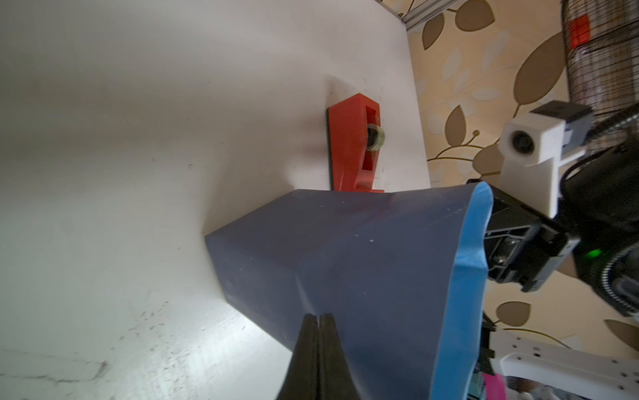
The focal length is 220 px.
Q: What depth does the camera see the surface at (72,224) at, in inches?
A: The depth is 6.3 inches.
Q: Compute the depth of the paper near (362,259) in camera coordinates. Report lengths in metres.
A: 0.119 metres from the camera.
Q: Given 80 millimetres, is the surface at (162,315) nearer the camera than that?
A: no
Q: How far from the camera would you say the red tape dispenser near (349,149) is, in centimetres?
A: It's about 33.2 centimetres away.
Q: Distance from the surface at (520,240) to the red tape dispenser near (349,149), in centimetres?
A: Approximately 21.6 centimetres.
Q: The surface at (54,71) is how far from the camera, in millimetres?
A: 160 millimetres from the camera.
